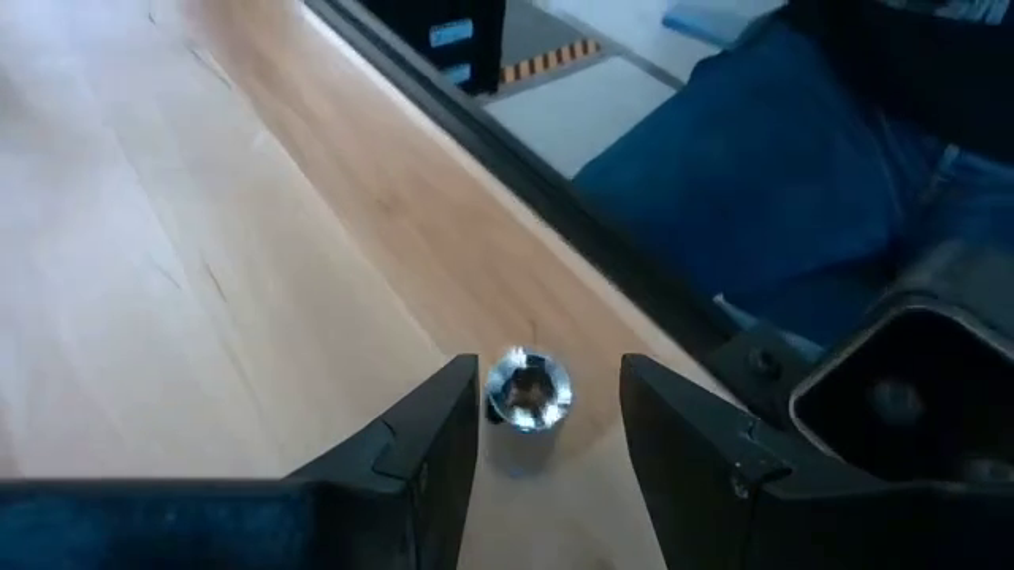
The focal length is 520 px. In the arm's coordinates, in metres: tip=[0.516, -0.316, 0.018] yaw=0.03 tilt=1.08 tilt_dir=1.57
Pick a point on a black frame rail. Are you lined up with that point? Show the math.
Black frame rail: at (523, 167)
Going straight down, the gripper lands at: (554, 397)
Gap right in the picture: about -0.005 m
Gap up in the picture: about 0.094 m
Picture right, in the arm's axes = (cos(yaw), sin(yaw)) = (cos(0.03), sin(0.03)) = (1.000, 0.030)
Picture up, in the arm's axes = (-sin(yaw), cos(yaw)) = (-0.030, 1.000)
Move = gap right * picture right + gap up * picture up = -0.005 * (1.000, 0.030) + 0.094 * (-0.030, 1.000) = (-0.008, 0.094) m
Goal = tip + move = (0.516, -0.316) + (-0.008, 0.094) = (0.508, -0.222) m
Distance to move = sqrt((-0.008)^2 + 0.094^2) = 0.094 m
Lined up (within 0.02 m)? 0.094 >= 0.02, so no
